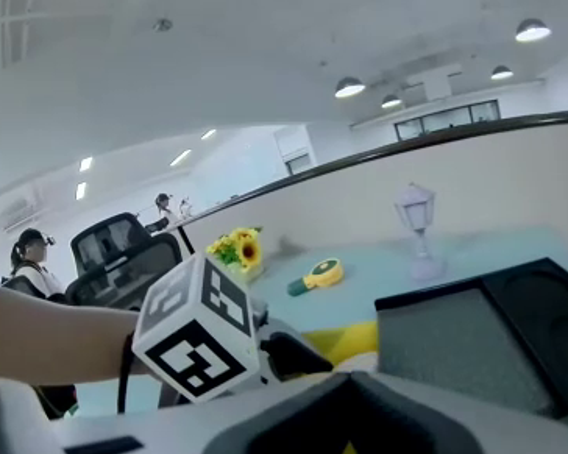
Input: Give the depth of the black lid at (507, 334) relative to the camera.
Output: 149 mm
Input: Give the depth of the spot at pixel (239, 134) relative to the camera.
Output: 6486 mm
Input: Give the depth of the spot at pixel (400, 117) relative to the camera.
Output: 6102 mm
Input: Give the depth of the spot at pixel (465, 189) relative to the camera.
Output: 481 mm
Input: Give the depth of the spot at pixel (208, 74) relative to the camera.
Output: 3372 mm
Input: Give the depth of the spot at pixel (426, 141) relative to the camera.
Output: 513 mm
